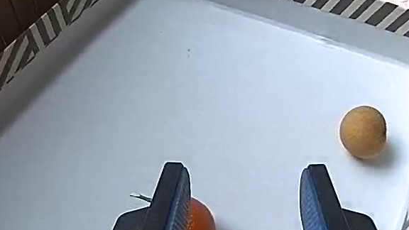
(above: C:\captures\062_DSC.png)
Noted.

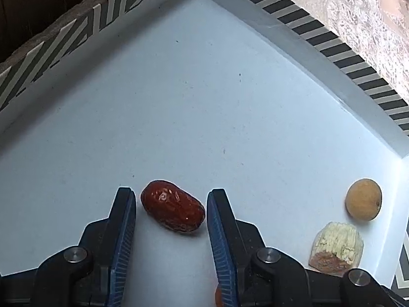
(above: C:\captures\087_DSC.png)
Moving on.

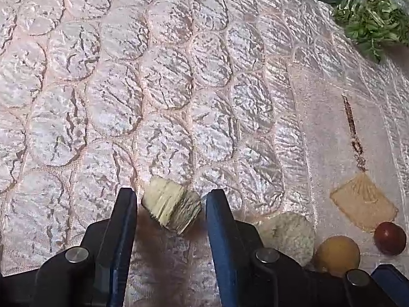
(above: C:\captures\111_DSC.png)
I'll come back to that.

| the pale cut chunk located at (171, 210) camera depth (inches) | 4.5 |
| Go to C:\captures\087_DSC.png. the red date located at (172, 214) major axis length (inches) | 1.1 |
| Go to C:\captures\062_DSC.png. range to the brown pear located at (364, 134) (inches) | 7.7 |
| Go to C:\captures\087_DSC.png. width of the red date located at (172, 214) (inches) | 0.7 |
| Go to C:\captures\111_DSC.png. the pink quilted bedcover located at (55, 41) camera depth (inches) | 6.3 |
